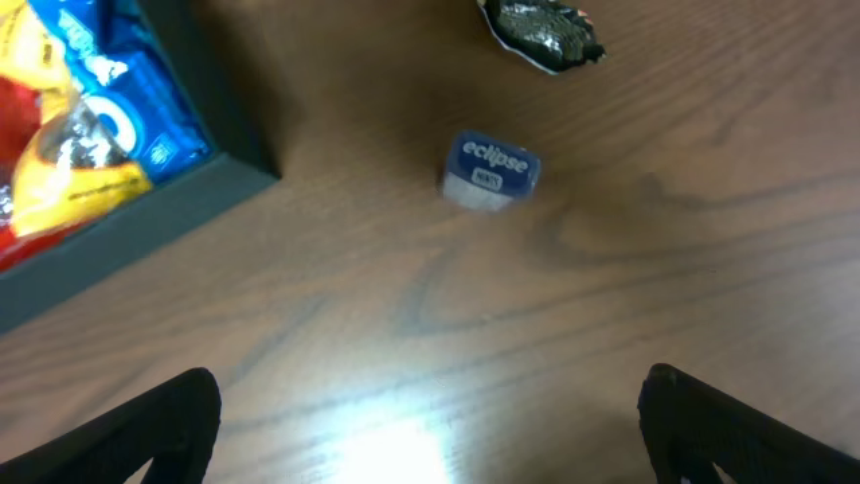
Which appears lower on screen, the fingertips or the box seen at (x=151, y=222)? the fingertips
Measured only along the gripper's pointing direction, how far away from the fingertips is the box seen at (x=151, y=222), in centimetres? 12.4 cm
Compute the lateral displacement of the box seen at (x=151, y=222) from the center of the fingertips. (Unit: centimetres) left 13.6 cm
